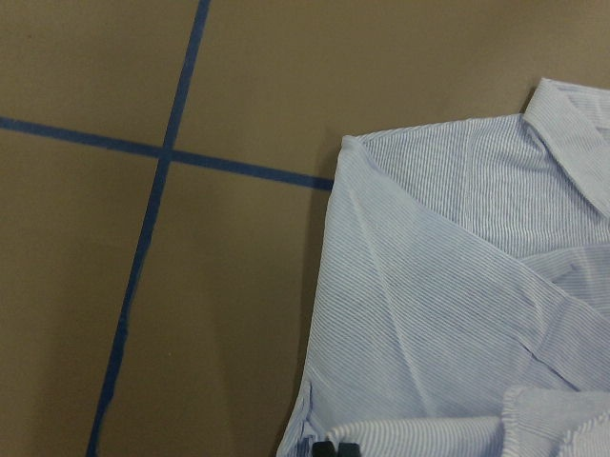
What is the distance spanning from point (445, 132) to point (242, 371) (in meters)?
0.256

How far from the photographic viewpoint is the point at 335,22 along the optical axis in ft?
1.277

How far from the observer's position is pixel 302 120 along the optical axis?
374mm

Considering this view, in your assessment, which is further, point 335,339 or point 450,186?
point 450,186

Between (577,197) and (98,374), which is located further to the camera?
(577,197)

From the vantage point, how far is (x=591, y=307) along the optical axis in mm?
347

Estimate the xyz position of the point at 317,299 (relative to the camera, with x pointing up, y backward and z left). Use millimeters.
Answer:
(-53, -342, -10)

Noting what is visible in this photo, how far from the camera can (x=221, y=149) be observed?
36.9cm

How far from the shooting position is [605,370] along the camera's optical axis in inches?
13.48

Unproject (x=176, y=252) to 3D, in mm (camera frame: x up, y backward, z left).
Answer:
(-17, -354, 103)

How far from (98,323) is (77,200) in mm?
101

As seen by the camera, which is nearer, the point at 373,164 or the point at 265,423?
the point at 265,423

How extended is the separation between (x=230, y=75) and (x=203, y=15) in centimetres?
6.1

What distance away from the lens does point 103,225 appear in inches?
14.04

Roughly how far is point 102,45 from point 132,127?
8.0cm

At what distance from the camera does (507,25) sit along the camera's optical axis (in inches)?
15.40

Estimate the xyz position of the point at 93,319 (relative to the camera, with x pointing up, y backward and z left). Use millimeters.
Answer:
(-69, -345, 165)

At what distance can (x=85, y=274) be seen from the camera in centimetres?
35.0

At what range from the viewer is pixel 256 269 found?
354 millimetres

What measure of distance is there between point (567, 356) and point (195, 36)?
40.2 cm

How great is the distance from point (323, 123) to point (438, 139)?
0.322 ft
